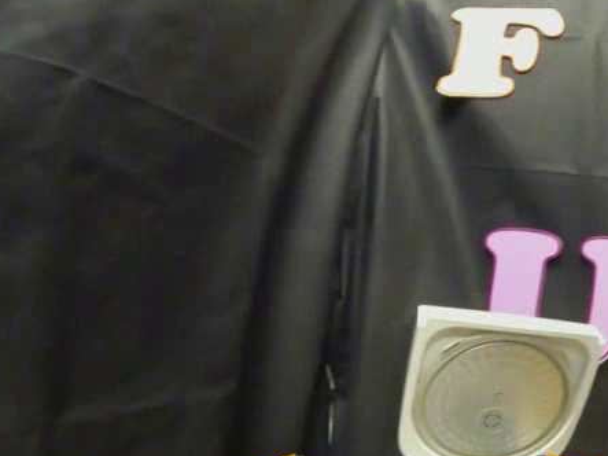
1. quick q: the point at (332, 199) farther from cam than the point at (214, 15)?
Yes
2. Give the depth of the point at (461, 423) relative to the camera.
~46.9 cm
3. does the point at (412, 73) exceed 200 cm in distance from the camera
No
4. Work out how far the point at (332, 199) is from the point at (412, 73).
~41.9 cm
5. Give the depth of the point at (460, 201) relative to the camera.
~87.6 cm
